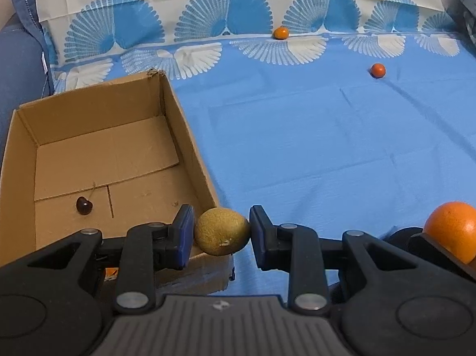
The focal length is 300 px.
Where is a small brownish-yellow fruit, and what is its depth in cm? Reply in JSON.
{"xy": [221, 231], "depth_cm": 13.1}
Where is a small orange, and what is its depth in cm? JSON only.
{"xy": [454, 224], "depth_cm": 11.4}
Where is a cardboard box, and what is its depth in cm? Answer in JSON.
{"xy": [116, 143], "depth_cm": 51.5}
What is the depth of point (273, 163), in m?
0.518
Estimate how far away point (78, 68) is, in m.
0.712
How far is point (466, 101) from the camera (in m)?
0.625
